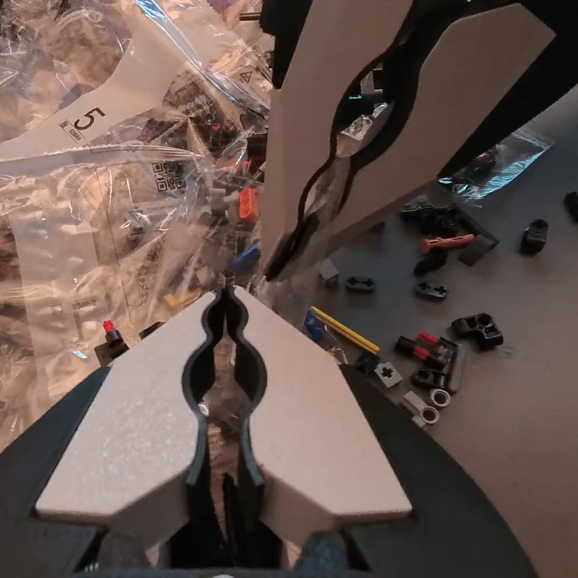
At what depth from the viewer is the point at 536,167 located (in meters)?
0.250

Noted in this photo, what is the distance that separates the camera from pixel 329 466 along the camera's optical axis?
0.070m

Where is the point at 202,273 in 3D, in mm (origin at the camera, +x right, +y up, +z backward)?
(-49, 7, -206)

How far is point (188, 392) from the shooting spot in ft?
0.282

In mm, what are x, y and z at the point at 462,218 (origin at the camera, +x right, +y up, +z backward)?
(86, 34, -228)

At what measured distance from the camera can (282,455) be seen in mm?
70

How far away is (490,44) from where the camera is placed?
12.1 centimetres

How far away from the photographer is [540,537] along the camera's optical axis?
6.07 inches

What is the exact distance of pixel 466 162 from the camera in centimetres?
13.3

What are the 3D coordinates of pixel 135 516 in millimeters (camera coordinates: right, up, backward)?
(-26, -38, -57)

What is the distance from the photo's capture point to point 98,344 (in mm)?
184

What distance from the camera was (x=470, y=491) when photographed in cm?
6.9

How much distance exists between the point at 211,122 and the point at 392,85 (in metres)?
0.138
